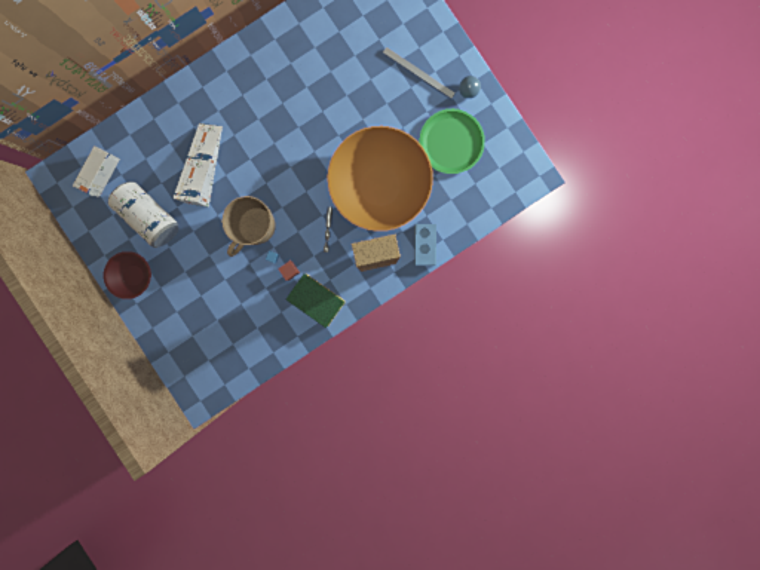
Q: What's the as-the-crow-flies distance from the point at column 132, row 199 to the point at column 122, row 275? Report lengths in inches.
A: ~6 inches.
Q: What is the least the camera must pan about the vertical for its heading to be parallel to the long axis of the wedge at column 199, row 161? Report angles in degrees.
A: ~10 degrees.
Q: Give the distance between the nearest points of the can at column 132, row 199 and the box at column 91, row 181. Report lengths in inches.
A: ~2 inches.
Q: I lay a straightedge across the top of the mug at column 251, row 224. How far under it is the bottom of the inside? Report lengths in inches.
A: ~3 inches.
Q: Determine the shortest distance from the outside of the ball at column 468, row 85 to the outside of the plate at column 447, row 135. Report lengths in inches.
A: ~1 inch.
